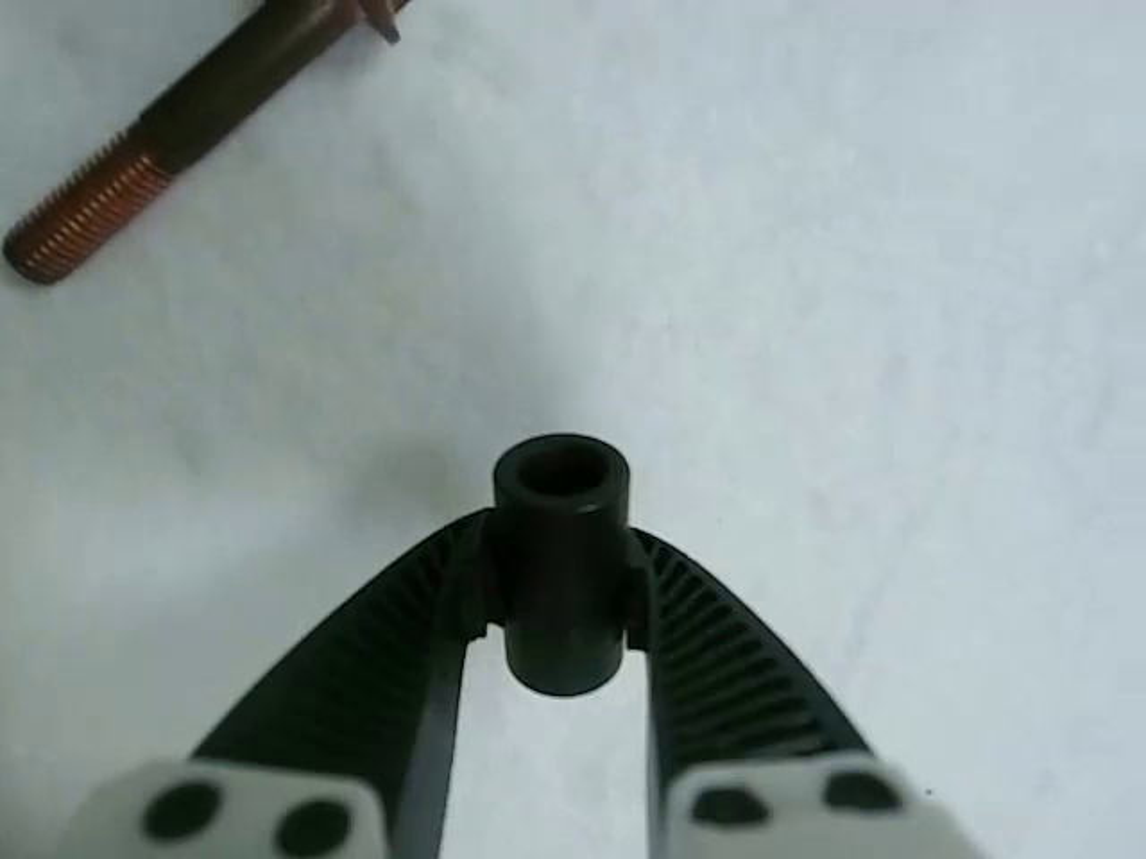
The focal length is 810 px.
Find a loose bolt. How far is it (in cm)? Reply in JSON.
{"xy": [179, 126], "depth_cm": 12.3}
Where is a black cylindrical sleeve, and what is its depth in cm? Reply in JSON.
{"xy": [564, 553], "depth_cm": 11.4}
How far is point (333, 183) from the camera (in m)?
0.139
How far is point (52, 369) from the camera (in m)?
0.139
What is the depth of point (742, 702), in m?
0.089
